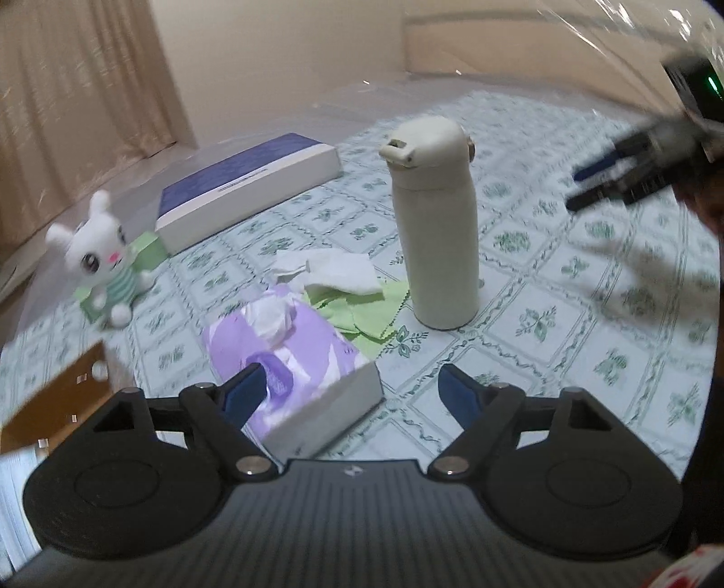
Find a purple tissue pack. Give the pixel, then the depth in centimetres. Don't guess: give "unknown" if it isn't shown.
x=294, y=358, 23 cm
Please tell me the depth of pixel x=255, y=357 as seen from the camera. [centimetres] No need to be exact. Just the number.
23
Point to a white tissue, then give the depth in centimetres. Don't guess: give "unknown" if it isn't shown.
x=335, y=272, 35 cm
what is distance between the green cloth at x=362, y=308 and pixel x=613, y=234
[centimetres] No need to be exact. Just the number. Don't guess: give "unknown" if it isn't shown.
34
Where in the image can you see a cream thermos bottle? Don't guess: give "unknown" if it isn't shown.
x=435, y=222
